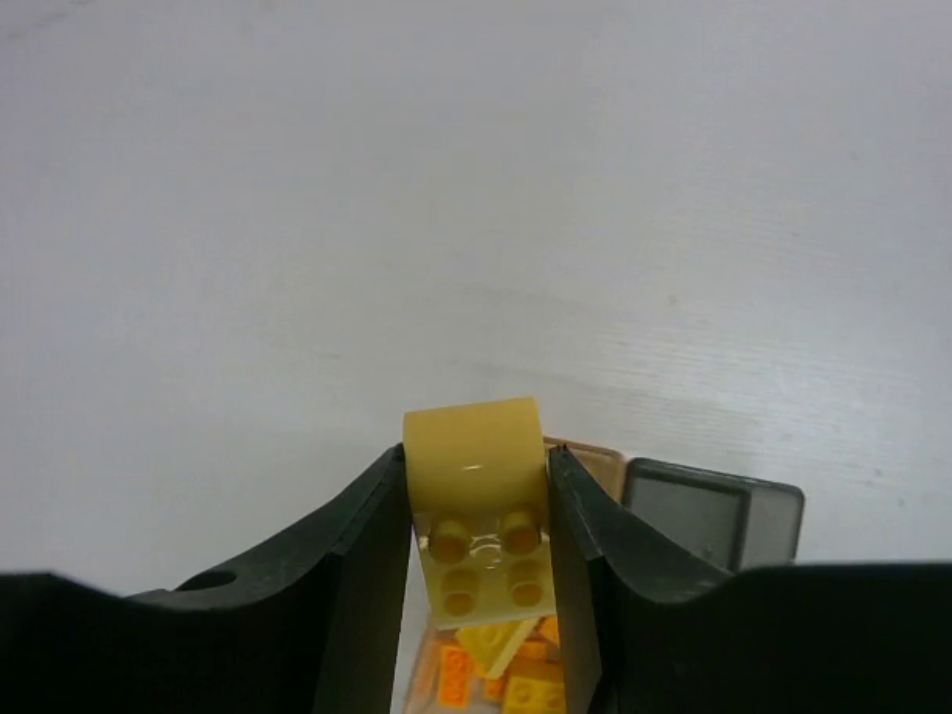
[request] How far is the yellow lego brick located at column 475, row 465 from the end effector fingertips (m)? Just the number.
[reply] 0.009
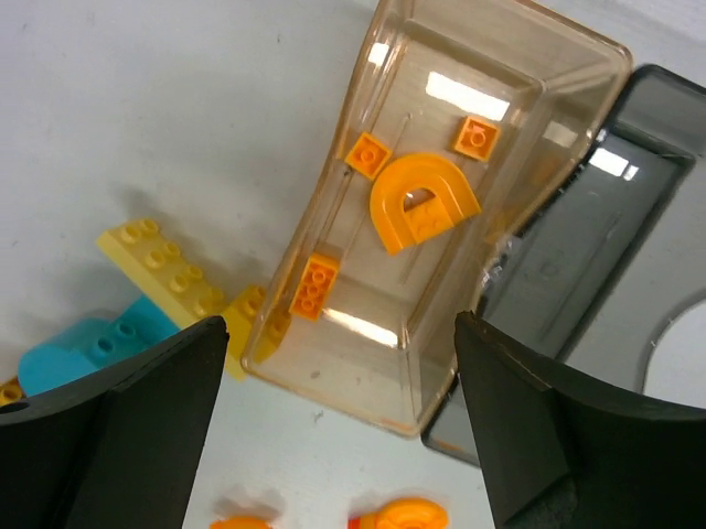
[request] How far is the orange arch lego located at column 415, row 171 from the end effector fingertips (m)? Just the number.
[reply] 0.087
